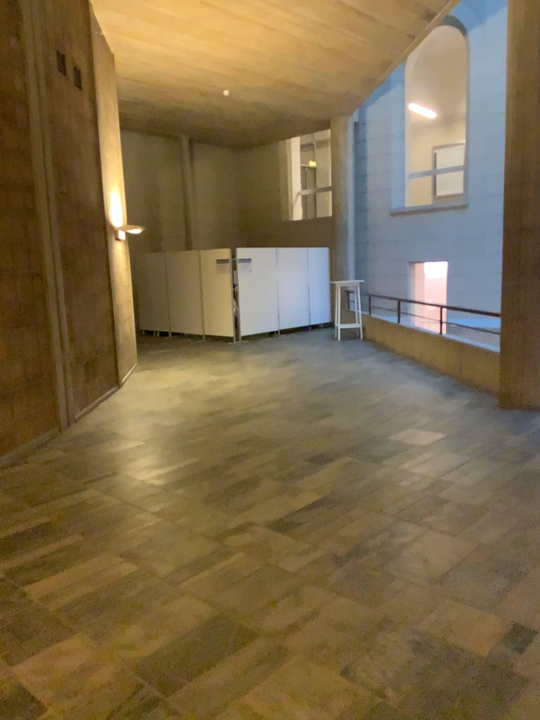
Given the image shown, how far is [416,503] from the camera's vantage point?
3.76 metres

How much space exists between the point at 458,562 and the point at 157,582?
1.51 metres

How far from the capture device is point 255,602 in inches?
108

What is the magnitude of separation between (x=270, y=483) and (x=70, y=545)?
4.72 feet

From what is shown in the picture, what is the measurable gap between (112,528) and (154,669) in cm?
135

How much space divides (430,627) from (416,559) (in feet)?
1.88

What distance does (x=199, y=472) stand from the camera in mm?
4504

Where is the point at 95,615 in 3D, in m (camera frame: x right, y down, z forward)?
(-0.77, 1.18, 2.66)

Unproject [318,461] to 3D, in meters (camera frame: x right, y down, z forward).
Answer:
(0.38, 0.85, 4.66)

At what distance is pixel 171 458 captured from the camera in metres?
4.84

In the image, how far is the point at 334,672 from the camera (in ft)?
7.38

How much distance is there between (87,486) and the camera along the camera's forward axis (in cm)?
425

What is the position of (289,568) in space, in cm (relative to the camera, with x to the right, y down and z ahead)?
(11, 110, 303)

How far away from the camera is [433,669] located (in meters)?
2.25

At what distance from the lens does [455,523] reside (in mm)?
3455

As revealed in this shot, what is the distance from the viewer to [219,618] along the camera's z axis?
2.61m
